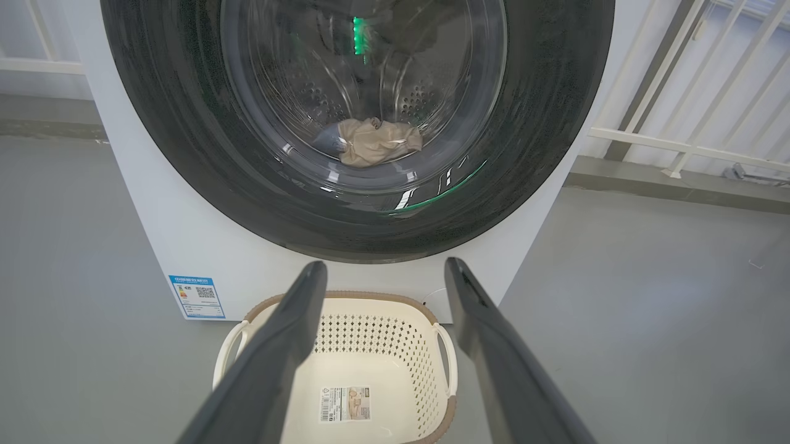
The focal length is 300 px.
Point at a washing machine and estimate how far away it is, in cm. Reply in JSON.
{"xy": [231, 81], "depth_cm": 33.1}
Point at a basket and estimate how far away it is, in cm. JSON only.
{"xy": [371, 369], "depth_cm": 52.7}
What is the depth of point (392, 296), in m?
0.49
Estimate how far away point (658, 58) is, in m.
1.11
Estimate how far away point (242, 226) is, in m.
0.38
